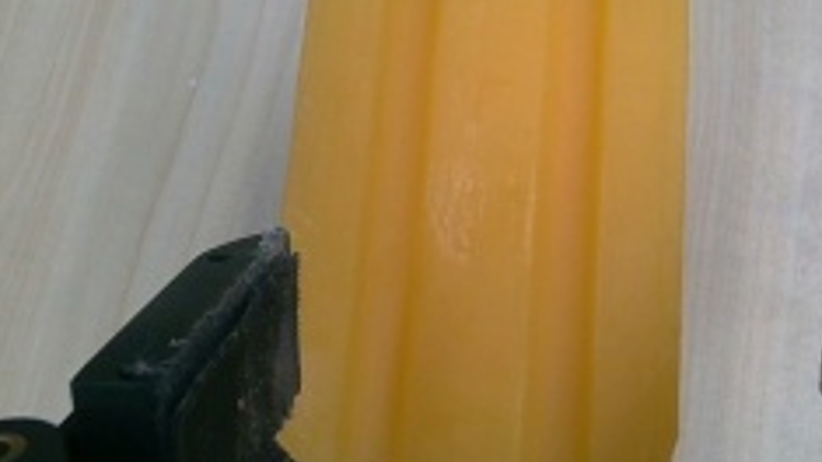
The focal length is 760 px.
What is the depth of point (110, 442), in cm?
6.5
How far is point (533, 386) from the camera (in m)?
0.13
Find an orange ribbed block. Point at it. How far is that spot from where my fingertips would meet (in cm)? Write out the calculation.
Where the fingertips would meet: pixel (561, 281), depth ≈ 11.4 cm
Orange ribbed block: pixel (484, 187), depth ≈ 13.1 cm
Forward = object depth - fingertip depth = 13.1 - 11.4 = 1.7 cm
Right of the fingertips ≈ -1.2 cm
Down from the fingertips ≈ -1.5 cm
Total distance = sqrt(forward^2 + right^2 + down^2) = sqrt(1.7^2 + (-1.2)^2 + (-1.5)^2) = 2.6 cm
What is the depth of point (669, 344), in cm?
12.6
